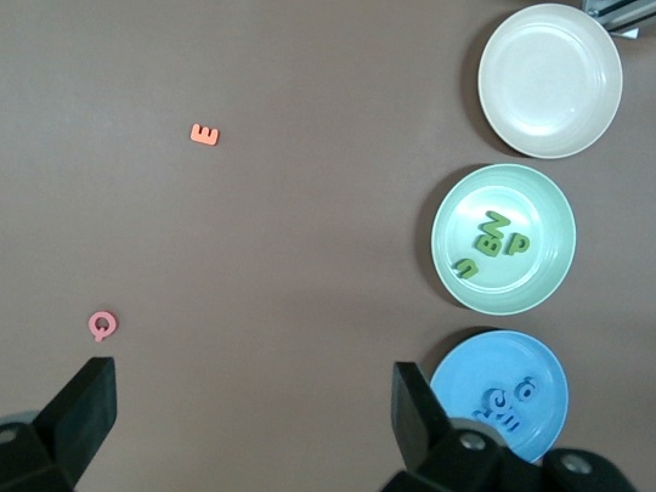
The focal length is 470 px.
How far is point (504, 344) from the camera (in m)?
0.630
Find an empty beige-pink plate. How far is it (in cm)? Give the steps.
Location: (548, 79)
Edge pixels: (550, 4), (550, 158)
Size in the image = 158 - 4 = 154 px
Real size: about 19.9 cm
Distance = focal length * real size / size in the image = 470 * 19.9 / 154 = 60.7 cm
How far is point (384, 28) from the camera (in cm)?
60.5
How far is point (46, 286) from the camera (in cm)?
58.4
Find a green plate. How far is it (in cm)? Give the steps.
Location: (542, 275)
Edge pixels: (504, 163), (504, 315)
Size in the image = 315 - 163 = 152 px
Real size: about 20.0 cm
Distance = focal length * real size / size in the image = 470 * 20.0 / 152 = 61.8 cm
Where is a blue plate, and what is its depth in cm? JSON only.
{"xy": [538, 362], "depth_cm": 63.6}
